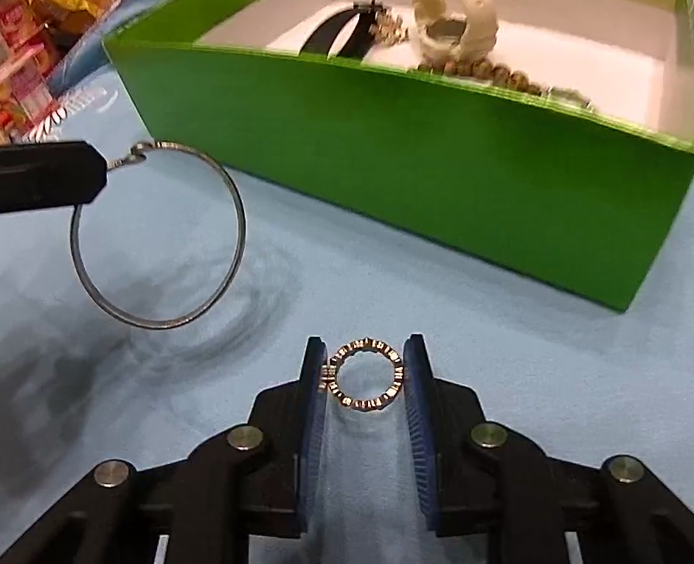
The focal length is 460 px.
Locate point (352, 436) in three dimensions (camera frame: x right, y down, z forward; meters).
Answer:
(0.001, 0.048, 0.136)

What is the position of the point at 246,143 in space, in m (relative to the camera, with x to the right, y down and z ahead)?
(-0.045, -0.061, 0.193)

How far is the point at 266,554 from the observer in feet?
0.387

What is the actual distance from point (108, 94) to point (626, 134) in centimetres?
36.9

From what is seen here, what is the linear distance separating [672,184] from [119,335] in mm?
203

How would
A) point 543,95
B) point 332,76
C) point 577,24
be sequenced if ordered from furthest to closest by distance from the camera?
point 577,24 > point 543,95 > point 332,76

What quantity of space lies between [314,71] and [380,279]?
0.078m

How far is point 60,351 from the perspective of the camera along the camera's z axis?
0.177 metres

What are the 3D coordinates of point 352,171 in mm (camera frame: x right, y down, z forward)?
(2, -41, 165)

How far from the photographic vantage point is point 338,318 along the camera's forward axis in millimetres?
162

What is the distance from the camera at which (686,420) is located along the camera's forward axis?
112 mm

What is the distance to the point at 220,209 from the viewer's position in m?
0.207

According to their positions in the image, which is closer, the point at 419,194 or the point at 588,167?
the point at 588,167

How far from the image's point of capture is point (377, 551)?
4.48 inches

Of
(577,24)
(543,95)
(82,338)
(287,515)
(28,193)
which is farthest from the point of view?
(577,24)

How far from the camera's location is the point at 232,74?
158mm

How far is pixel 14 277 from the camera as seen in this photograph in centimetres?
21.3

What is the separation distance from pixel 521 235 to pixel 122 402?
0.518 feet

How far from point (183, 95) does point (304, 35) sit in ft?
0.494

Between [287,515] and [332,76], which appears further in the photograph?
[332,76]

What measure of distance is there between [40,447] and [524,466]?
181mm

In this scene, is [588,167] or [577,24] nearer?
[588,167]

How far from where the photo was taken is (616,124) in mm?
88
